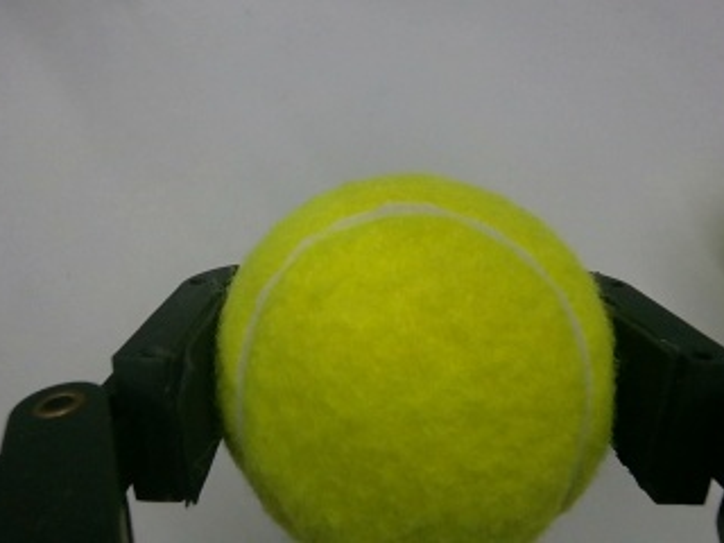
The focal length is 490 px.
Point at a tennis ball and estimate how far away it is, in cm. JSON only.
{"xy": [415, 358], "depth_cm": 6.0}
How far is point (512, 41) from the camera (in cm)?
22.3
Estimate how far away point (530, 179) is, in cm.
19.1
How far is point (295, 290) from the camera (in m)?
0.065
